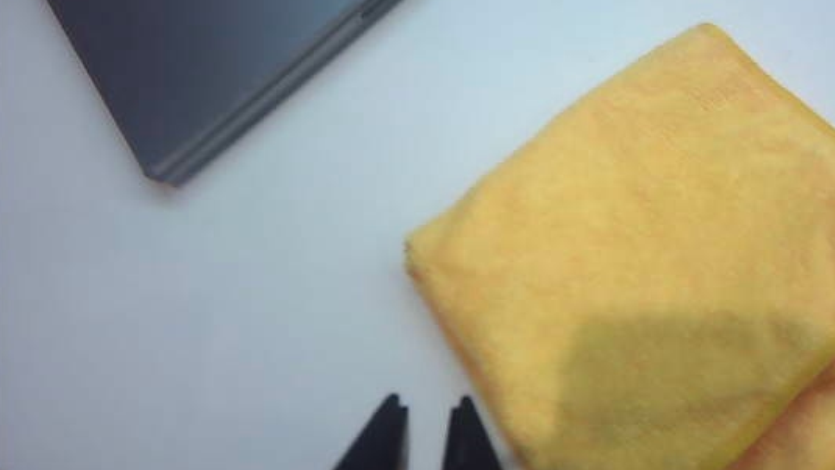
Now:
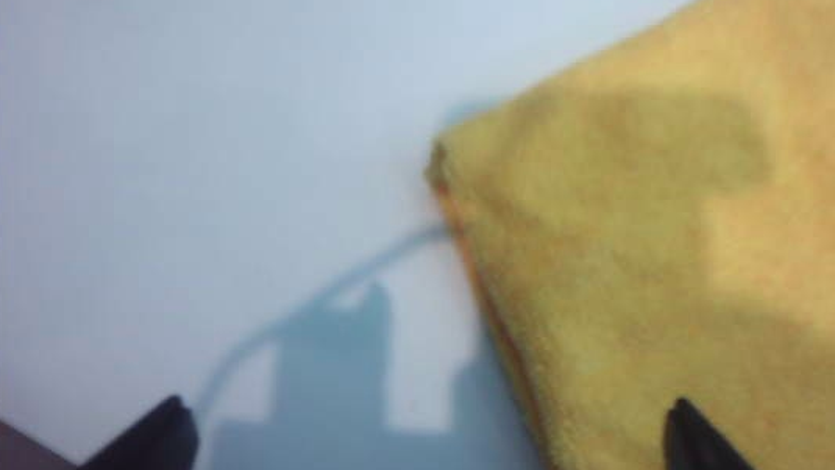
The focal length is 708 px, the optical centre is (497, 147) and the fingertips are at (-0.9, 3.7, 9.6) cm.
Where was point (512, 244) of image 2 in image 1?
[459, 291]
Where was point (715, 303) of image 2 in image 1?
[594, 301]
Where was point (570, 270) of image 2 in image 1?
[497, 298]
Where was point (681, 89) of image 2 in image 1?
[551, 173]
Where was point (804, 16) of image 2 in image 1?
[615, 113]
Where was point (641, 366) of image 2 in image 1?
[552, 351]
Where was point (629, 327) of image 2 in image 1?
[541, 327]
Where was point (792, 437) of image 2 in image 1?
[654, 374]
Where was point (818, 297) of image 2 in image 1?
[658, 281]
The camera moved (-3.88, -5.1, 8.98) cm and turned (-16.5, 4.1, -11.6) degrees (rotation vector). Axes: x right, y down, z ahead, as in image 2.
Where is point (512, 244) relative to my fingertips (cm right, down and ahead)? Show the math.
In image 1: (459, 291)
Lens distortion: small
Corrected for the turn = (459, 291) rotated by (16.5, -4.1, 11.6) degrees = (401, 71)
Shift in y = 71 - 244 = -173 px
Pixels from centre = 71 - 147 = -76 px
Depth = (focal length * move down - pixels from centre * move ahead) / shift = (708 * (-5.1) - (-76) * 8.98) / (-173) = (-3610.8 - (-682.48)) / (-173) = -2928.32 / (-173) = 16.9 cm
Right of the camera = (x - centre x) * depth / focal length = (512 - 497) * 16.9 / 708 = 0.4 cm
Down from the camera = (y - centre y) * depth / focal length = (244 - 147) * 16.9 / 708 = 2.3 cm
Offset = (right, down, depth) - fingertips = (0.4, 2.3, 16.9) - (-0.9, 3.7, 9.6) = (1.3, -1.4, 7.3) cm
If I closed now, would that point be between the fingertips? no
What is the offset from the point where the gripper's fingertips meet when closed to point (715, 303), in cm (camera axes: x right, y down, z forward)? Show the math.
In image 1: (594, 301)
Lens distortion: small
Corrected for the turn = (594, 301) rotated by (16.5, -4.1, 11.6) degrees = (530, 106)
Shift in y = 106 - 303 = -197 px
Pixels from centre = 106 - 147 = -41 px
Depth = (focal length * move down - pixels from centre * move ahead) / shift = (708 * (-5.1) - (-41) * 8.98) / (-197) = (-3610.8 - (-368.18)) / (-197) = -3242.62 / (-197) = 16.5 cm
Right of the camera = (x - centre x) * depth / focal length = (715 - 497) * 16.5 / 708 = 5.1 cm
Down from the camera = (y - centre y) * depth / focal length = (303 - 147) * 16.5 / 708 = 3.6 cm
Offset = (right, down, depth) - fingertips = (5.1, 3.6, 16.5) - (-0.9, 3.7, 9.6) = (6.0, -0.1, 6.9) cm
If I closed now, would that point be between the fingertips? no
